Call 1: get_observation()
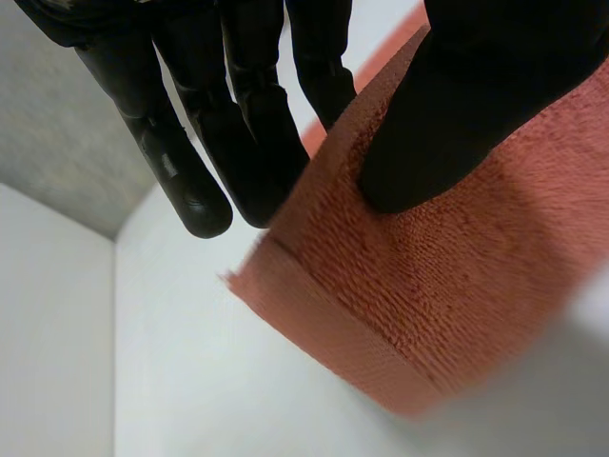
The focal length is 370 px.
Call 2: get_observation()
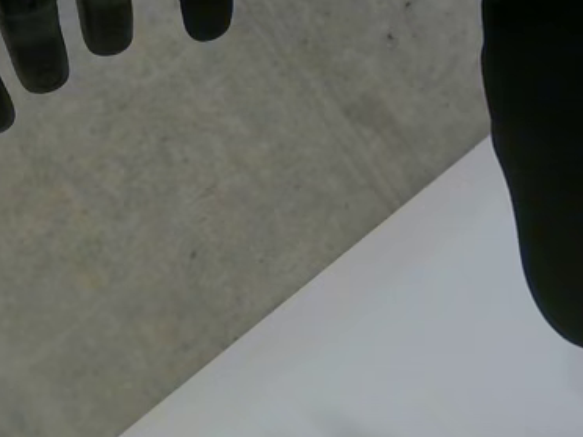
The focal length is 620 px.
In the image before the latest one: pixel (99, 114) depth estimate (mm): 615
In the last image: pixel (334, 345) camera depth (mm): 497
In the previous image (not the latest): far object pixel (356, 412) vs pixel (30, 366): pixel (30, 366)
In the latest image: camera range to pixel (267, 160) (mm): 652
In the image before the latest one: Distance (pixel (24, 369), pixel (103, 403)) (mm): 85
